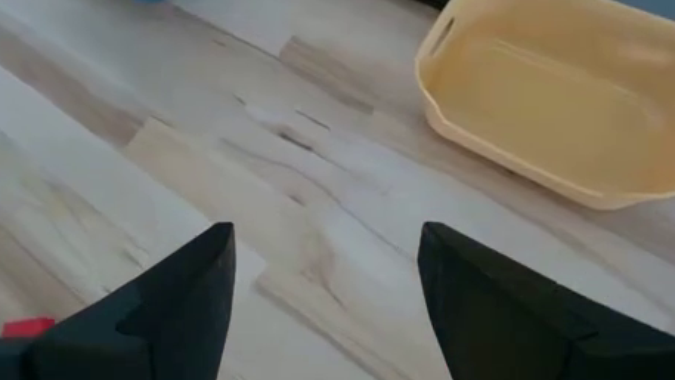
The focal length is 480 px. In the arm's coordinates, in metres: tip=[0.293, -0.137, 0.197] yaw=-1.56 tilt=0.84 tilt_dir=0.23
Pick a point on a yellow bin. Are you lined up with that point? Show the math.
Yellow bin: pixel (575, 87)
Where the gripper would land if lowered straight down: (379, 336)
Offset right in the image ~ 0.140 m
Offset up in the image ~ 0.149 m
Image right, in the arm's axes = (cos(yaw), sin(yaw)) = (cos(-1.56), sin(-1.56)) = (0.011, -1.000)
Image up, in the arm's axes = (-sin(yaw), cos(yaw)) = (1.000, 0.011)
Move = offset right * image right + offset up * image up = 0.140 * (0.011, -1.000) + 0.149 * (1.000, 0.011) = (0.151, -0.138) m
Target = tip + move = (0.293, -0.137) + (0.151, -0.138) = (0.444, -0.275) m
Length of the move = sqrt(0.151**2 + (-0.138)**2) = 0.205 m
Lined up (within 0.02 m)? 0.205 >= 0.02, so no
